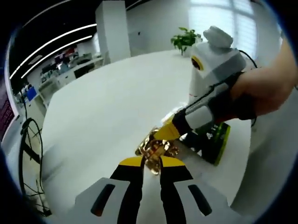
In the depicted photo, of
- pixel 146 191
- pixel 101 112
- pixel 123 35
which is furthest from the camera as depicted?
pixel 123 35

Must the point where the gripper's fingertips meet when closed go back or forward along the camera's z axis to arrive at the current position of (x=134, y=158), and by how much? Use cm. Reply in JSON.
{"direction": "back", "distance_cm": 2.9}

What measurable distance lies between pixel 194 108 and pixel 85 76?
906mm

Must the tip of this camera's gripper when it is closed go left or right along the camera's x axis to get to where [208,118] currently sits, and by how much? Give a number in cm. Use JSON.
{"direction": "right", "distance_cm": 6.9}

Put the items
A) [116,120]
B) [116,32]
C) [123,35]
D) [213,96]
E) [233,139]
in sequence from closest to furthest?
[213,96]
[233,139]
[116,120]
[116,32]
[123,35]

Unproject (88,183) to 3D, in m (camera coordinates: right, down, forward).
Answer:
(-0.121, 0.138, 0.122)

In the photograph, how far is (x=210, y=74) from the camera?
0.343ft

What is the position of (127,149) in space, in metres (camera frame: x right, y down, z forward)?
(-0.047, 0.077, 0.184)

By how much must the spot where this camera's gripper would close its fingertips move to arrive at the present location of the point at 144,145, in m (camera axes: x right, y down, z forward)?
(-0.009, 0.009, 0.042)

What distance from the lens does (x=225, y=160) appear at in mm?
135

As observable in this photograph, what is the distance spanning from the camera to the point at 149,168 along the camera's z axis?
0.486ft

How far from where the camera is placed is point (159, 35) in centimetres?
227.0

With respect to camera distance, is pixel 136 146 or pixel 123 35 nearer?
pixel 136 146

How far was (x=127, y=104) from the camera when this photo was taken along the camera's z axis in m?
0.302

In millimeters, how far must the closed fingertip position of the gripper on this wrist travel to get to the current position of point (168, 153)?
49

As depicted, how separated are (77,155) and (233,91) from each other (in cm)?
31.3

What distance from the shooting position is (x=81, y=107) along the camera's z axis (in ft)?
1.055

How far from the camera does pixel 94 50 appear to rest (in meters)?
3.937

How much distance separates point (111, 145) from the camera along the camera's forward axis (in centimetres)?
19.4

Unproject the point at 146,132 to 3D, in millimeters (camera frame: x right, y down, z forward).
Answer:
(-10, 45, 216)

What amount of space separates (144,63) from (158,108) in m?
0.577

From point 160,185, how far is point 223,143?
15.5 centimetres

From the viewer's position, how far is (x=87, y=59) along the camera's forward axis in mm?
2070

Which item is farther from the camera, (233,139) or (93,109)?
(93,109)

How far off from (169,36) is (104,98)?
2.768 metres

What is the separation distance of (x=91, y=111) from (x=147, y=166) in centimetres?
26.3

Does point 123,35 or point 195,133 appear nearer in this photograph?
point 195,133
